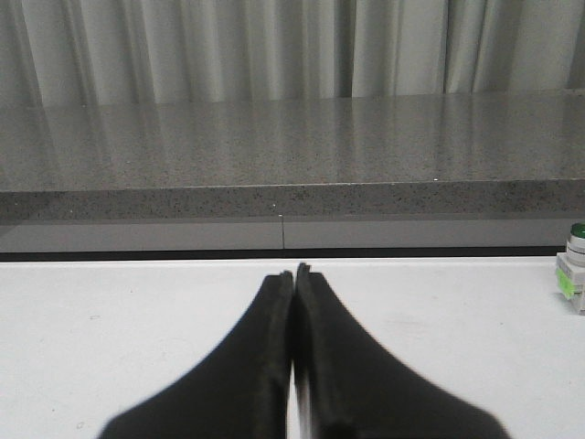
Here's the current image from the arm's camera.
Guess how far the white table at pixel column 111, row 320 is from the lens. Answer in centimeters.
45.3
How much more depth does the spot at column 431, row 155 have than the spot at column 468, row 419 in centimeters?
52.6
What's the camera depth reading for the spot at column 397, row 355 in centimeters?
38.5
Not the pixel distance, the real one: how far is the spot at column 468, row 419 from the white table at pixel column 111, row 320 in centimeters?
45.3
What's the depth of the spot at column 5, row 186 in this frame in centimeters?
56.3
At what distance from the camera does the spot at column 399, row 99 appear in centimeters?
101.5
